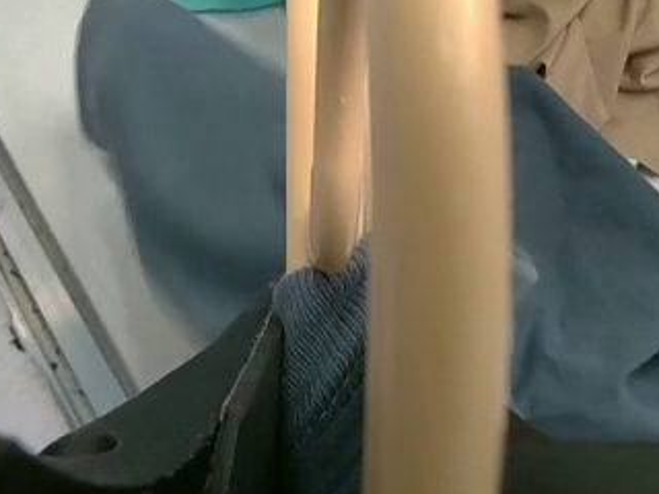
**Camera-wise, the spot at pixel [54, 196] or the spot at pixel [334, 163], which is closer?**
the spot at pixel [334, 163]

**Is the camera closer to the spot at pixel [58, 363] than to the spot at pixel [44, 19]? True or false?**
true

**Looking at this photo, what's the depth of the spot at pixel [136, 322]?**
approximately 51.2 centimeters

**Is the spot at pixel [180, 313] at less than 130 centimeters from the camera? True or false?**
true

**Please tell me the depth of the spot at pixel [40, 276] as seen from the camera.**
approximately 52.4 centimeters

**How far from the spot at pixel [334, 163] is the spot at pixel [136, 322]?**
approximately 41.8 centimeters

